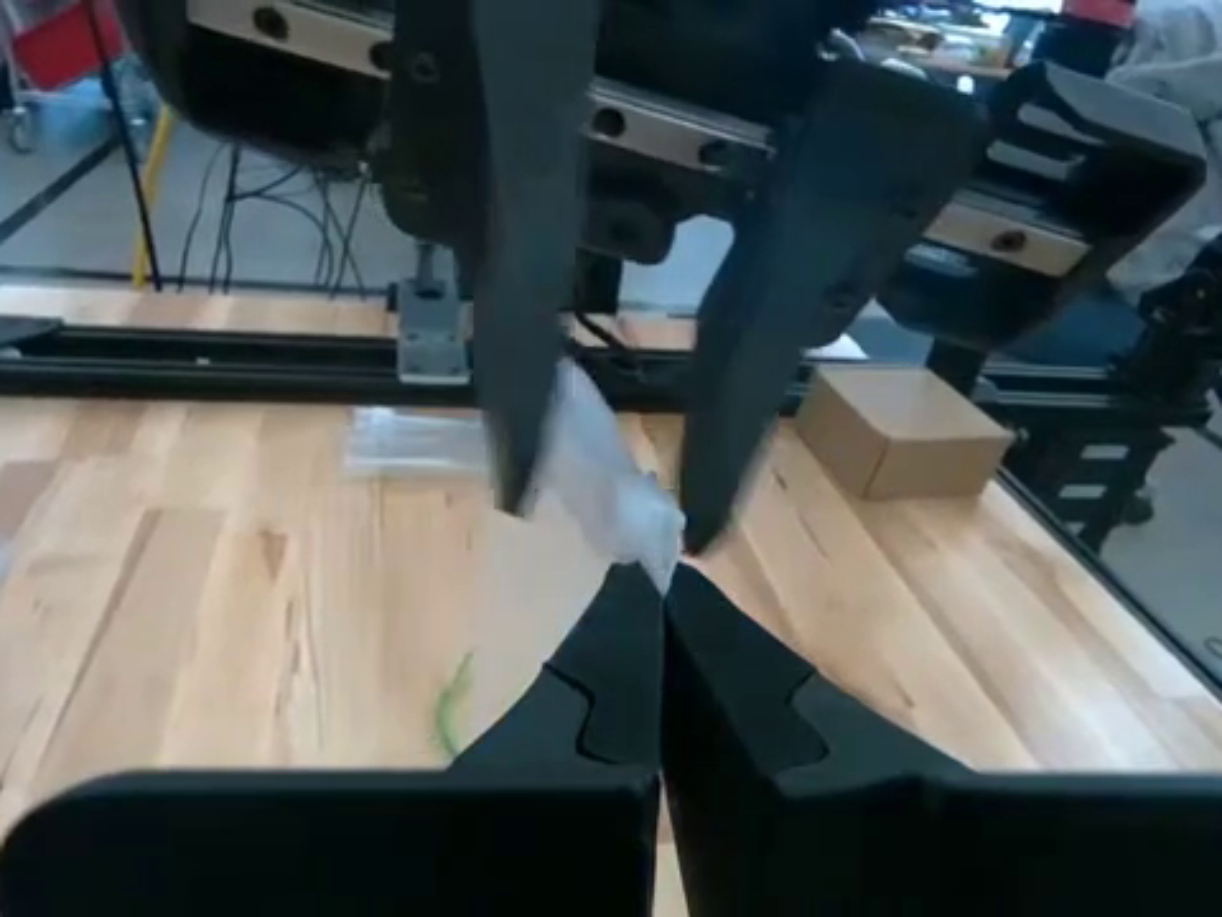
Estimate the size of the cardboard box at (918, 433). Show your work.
True size ≈ 14.4 cm
Edges: (800, 433), (1009, 433)
Size in the image = 1009 − 800 = 209 px
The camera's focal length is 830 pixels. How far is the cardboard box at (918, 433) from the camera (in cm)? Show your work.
Depth = focal length × true size / size in the image = 830 × 14.4 / 209 = 57.2 cm
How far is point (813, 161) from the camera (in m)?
0.130
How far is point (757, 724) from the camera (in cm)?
6.5
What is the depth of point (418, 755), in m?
0.355
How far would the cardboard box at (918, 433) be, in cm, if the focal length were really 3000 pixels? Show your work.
Depth = focal length × true size / size in the image = 3000 × 14.4 / 209 = 206.7 cm
